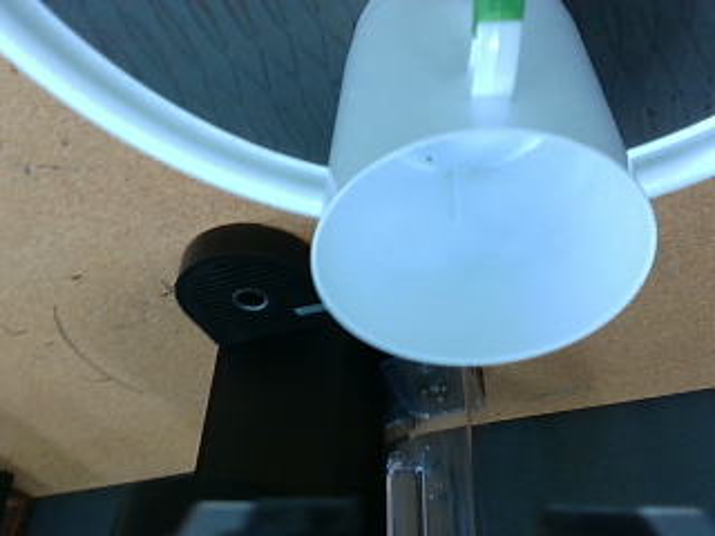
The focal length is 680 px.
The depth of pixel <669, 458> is 0.68 metres.
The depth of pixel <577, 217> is 0.18 metres.
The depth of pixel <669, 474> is 0.67 metres.
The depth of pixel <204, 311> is 0.56 metres.
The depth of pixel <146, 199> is 0.50 metres.
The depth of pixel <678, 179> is 0.22 metres.
